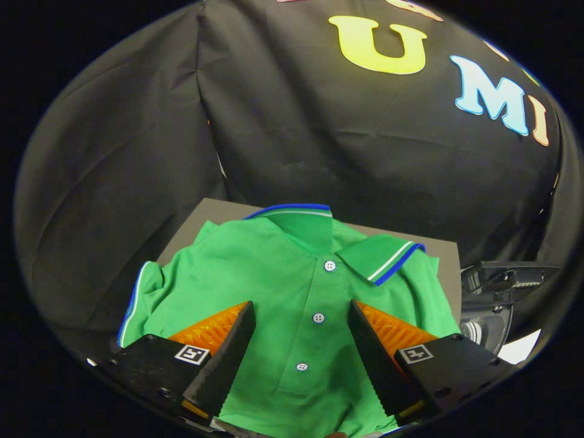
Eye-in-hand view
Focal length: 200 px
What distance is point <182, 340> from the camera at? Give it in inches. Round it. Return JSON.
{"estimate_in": 3}
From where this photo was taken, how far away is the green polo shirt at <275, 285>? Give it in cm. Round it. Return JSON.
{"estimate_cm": 16}
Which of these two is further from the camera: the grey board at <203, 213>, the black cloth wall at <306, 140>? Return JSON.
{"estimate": "black cloth wall"}
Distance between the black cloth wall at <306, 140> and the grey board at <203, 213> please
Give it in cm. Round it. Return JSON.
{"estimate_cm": 53}
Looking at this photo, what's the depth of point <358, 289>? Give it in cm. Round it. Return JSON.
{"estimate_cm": 15}
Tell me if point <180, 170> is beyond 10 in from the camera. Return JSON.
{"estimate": true}
